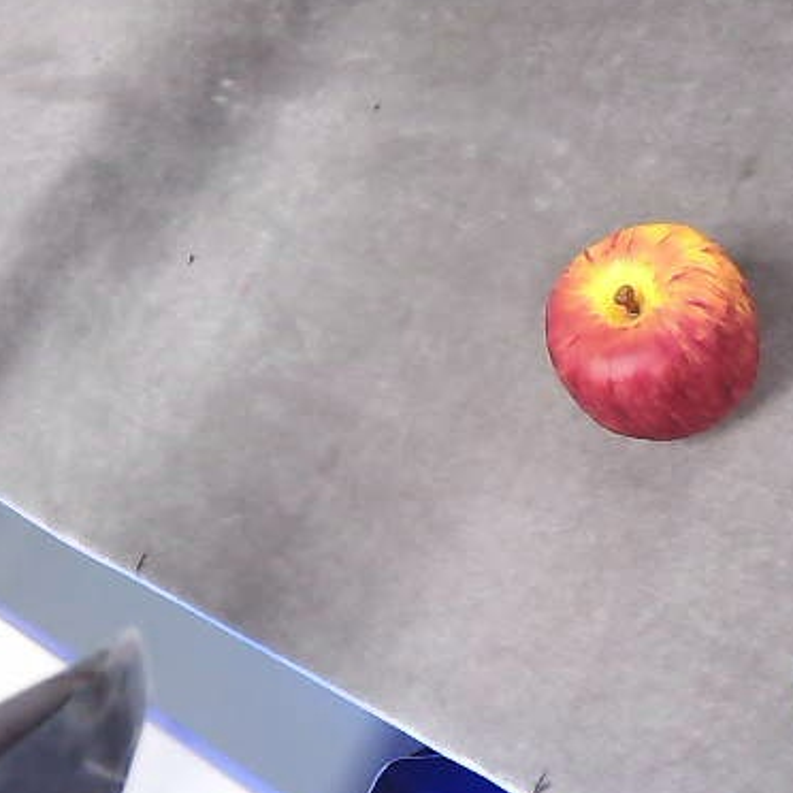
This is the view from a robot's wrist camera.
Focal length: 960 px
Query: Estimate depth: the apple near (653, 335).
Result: 310 millimetres.
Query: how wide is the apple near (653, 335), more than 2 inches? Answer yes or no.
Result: Yes.
